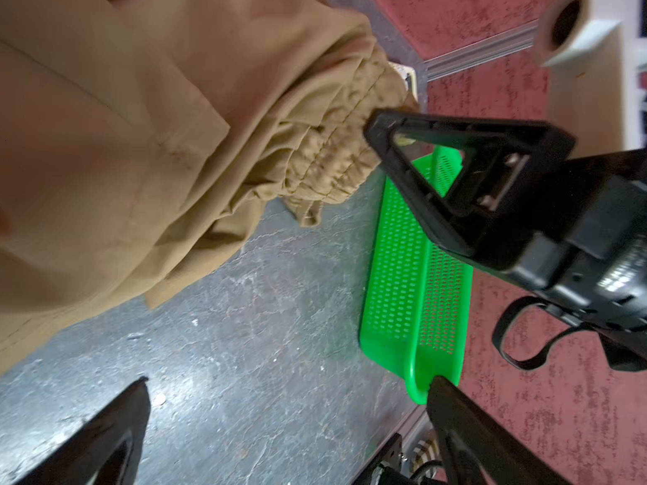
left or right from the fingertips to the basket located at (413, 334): right
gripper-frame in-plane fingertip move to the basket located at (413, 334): 164 mm to the right, then 186 mm down
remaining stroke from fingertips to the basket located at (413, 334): 208 mm
